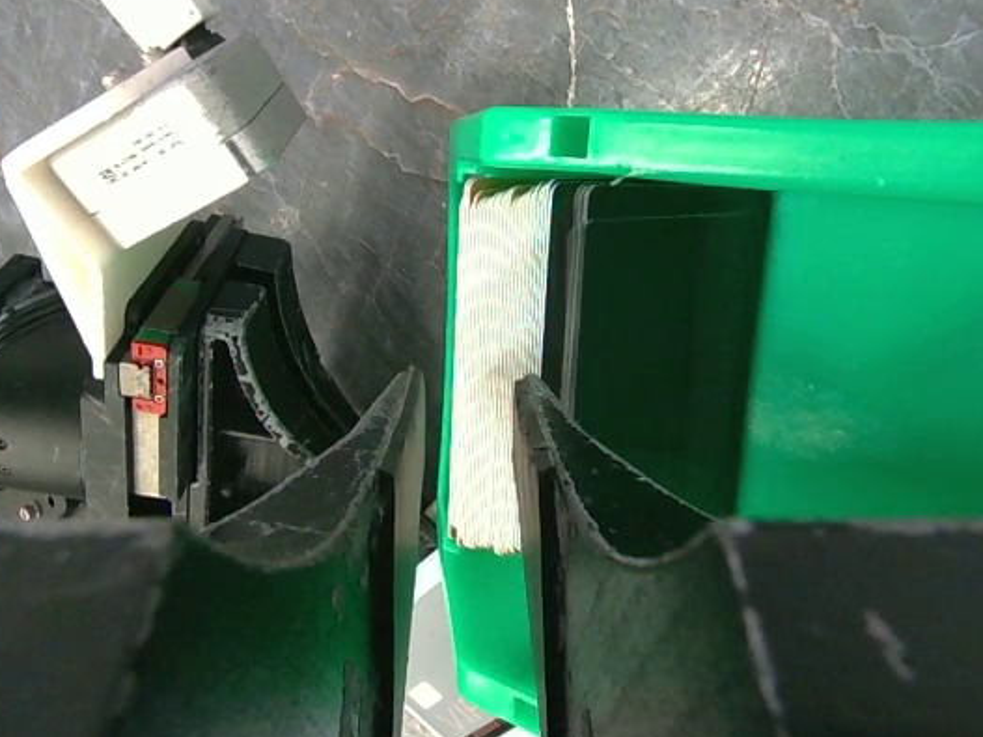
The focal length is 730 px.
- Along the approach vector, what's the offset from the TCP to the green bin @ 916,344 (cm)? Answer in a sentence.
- The approach-axis offset between the TCP and the green bin @ 916,344 is 1.0 centimetres.
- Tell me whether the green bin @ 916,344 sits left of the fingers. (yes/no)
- No
